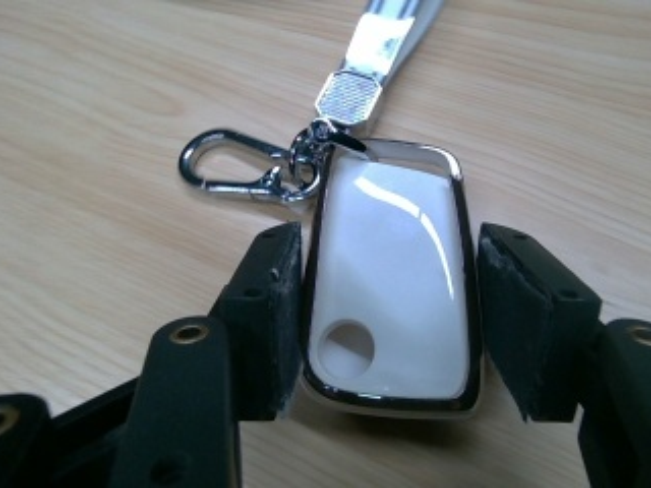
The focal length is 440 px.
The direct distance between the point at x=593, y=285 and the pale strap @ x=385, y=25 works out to 94 millimetres.
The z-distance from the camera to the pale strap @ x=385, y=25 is 132 millimetres.
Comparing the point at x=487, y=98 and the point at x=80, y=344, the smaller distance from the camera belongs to the point at x=80, y=344.
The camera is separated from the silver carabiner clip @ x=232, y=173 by 134 millimetres.
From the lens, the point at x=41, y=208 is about 136 millimetres away.
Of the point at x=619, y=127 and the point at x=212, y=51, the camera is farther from the point at x=212, y=51.
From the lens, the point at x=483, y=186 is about 122 millimetres away.
